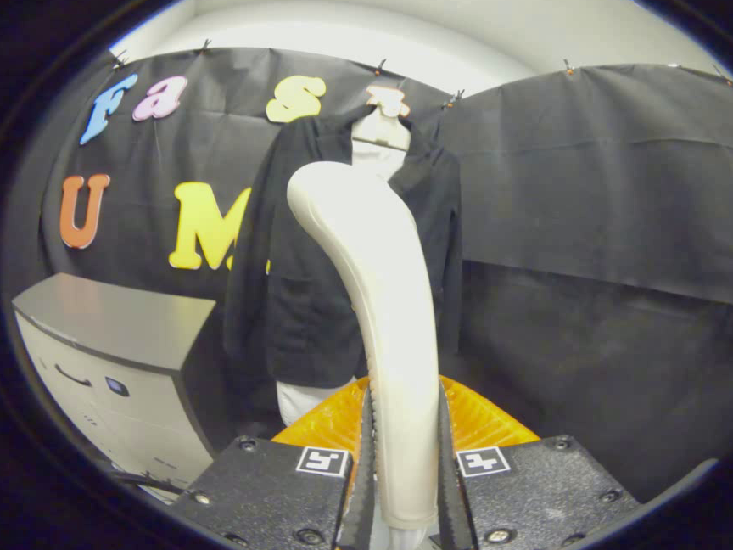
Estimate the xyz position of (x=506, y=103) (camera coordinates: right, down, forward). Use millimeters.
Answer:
(336, -518, 519)

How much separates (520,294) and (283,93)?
876 millimetres

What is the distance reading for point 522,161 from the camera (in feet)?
1.651

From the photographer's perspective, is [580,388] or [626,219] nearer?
[626,219]

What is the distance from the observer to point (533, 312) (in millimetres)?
500

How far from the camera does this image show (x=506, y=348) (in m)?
0.546

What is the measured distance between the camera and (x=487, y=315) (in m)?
0.600

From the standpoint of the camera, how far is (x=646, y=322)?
289mm

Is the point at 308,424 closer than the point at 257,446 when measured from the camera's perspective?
No

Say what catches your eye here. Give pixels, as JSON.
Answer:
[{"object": "black jacket", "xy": [301, 317]}, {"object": "mannequin", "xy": [382, 134]}]

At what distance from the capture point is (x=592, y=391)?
35.5 centimetres

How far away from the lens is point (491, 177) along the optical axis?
22.86 inches

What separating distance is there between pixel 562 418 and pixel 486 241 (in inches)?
19.61

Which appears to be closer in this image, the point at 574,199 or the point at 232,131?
the point at 574,199

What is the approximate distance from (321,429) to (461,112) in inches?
35.08

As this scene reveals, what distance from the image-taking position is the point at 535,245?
0.487 metres

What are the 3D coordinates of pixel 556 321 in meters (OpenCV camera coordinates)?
(0.373, 0.108, 0.453)
